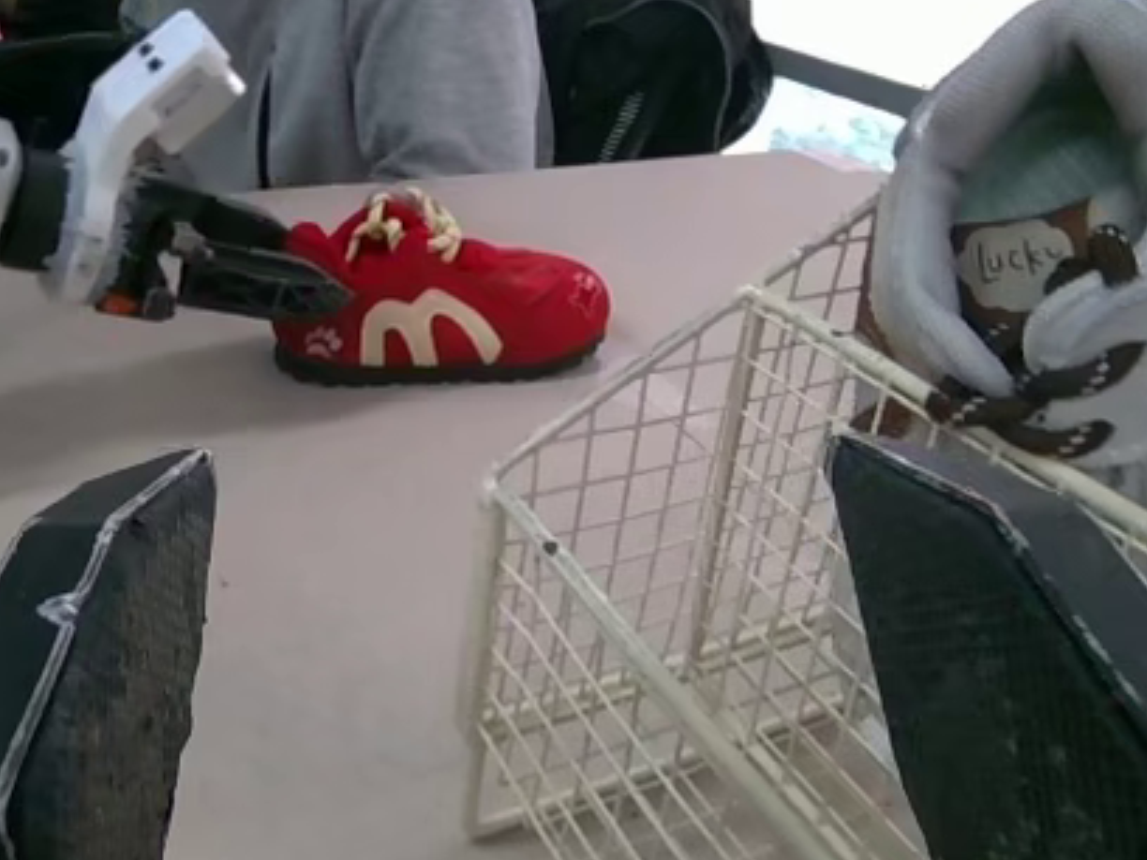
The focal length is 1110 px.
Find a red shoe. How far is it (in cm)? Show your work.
Position in the image: (448, 307)
Edge pixels: (441, 209), (441, 380)
Size in the image = 380 - 209 = 171 px
Actual size: about 7.6 cm
Distance = focal length * actual size / size in the image = 1110 * 7.6 / 171 = 49.3 cm
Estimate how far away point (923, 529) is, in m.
0.084
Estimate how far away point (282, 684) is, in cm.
32.4
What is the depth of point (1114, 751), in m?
0.062
